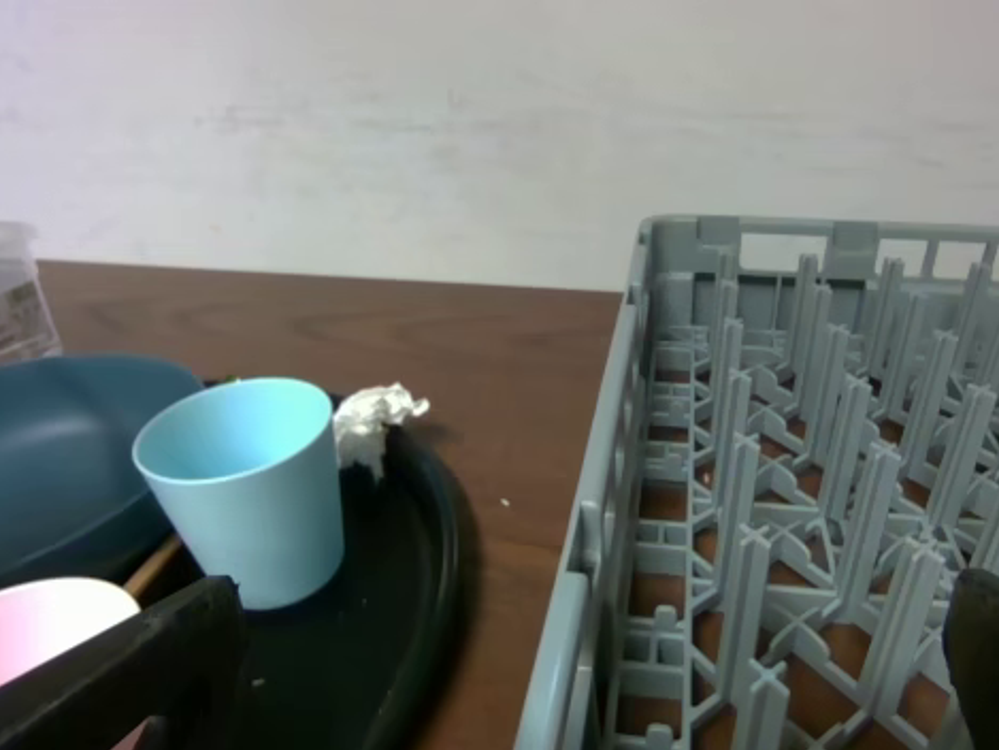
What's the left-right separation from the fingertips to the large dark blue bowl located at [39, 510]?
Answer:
left: 12 inches
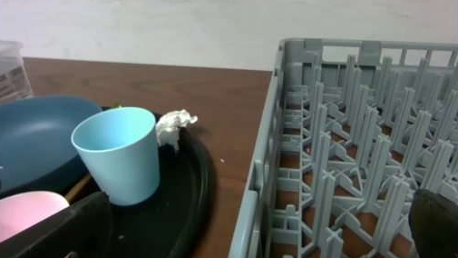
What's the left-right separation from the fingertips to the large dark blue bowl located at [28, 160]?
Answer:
left: 12 inches
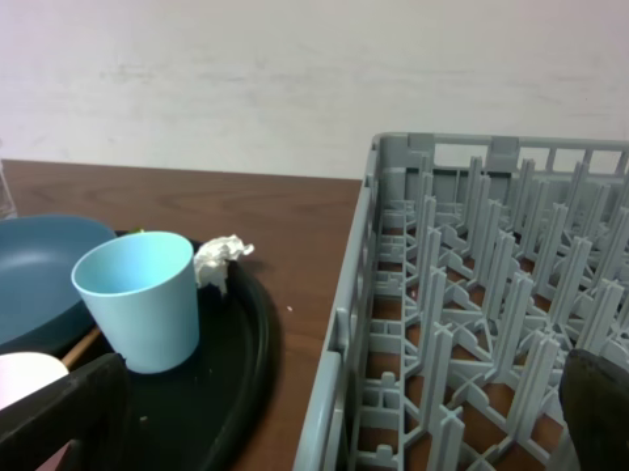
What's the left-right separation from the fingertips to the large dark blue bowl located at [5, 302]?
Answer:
left: 12 inches
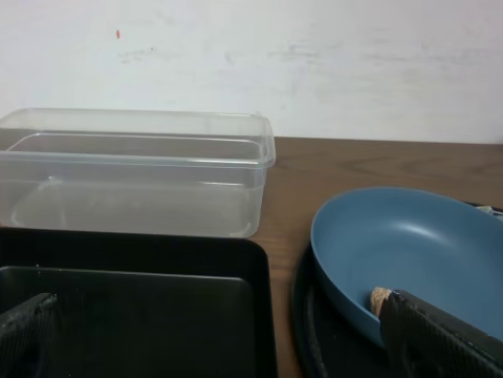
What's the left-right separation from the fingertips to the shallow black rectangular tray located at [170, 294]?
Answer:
left: 2 inches
